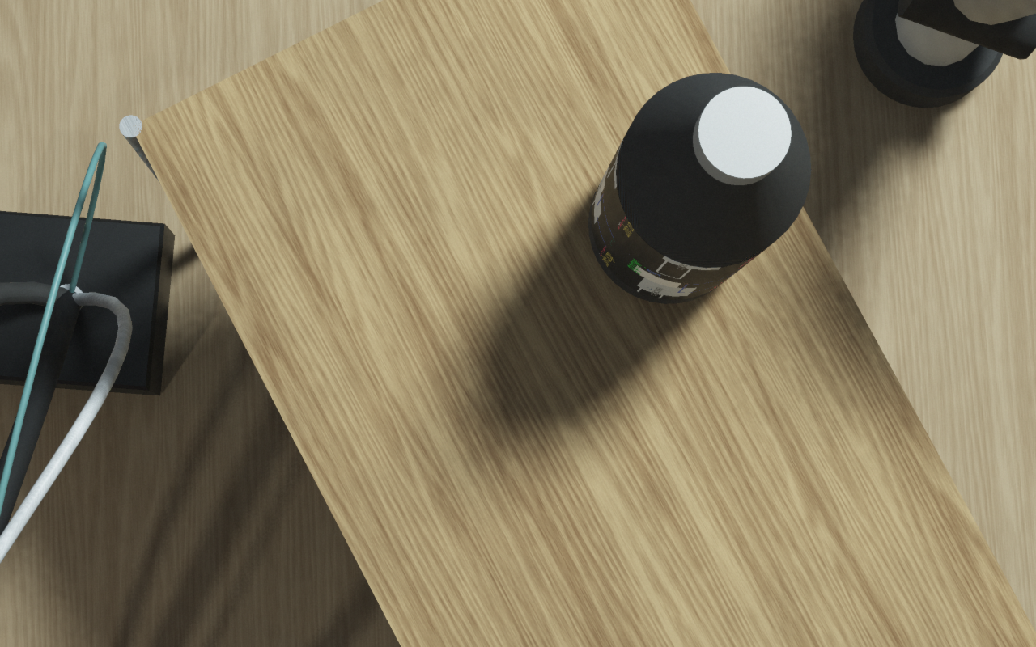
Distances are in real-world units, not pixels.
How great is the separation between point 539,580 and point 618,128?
0.193 m

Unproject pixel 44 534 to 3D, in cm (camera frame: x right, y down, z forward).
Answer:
(-27.1, 12.1, 106.5)

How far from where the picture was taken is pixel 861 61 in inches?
43.66

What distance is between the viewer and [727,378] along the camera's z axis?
30.73 inches

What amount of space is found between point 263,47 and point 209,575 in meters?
0.311

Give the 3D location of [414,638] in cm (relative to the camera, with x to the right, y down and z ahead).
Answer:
(-4.2, 12.9, 76.2)

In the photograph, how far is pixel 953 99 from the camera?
110.0 centimetres

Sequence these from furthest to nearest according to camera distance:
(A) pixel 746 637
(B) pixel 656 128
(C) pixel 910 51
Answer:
(C) pixel 910 51 → (A) pixel 746 637 → (B) pixel 656 128

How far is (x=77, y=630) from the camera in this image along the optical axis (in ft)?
3.480

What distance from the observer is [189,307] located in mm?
1083

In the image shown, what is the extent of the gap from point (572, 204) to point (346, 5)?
1.223 ft

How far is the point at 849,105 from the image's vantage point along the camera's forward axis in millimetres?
1117

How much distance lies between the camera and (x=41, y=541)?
106.5cm

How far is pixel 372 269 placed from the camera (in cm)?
77.8

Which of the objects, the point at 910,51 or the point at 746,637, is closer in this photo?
the point at 746,637

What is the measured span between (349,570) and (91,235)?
0.240 metres

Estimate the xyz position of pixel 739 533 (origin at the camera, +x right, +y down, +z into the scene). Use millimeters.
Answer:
(92, 87, 774)

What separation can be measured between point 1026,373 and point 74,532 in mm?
565

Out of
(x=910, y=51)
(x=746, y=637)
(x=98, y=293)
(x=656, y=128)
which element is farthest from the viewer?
(x=910, y=51)

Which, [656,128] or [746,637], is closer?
[656,128]

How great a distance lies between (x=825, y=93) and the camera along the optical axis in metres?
1.117

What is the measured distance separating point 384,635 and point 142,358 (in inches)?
8.29
